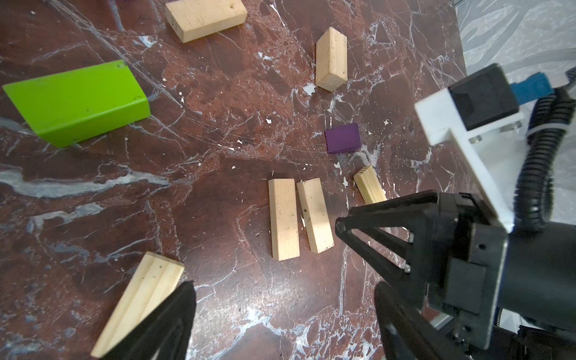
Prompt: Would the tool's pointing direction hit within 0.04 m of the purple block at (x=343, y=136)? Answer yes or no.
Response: no

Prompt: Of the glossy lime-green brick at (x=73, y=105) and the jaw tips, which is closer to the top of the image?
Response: the glossy lime-green brick at (x=73, y=105)

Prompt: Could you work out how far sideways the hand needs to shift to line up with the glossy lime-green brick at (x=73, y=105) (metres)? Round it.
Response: left: 0.13 m

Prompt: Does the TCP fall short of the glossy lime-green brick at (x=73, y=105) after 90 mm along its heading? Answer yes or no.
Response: no

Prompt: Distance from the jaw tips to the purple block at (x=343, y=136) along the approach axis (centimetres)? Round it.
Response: 19 cm

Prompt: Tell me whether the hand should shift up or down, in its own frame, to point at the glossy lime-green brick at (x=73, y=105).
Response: up

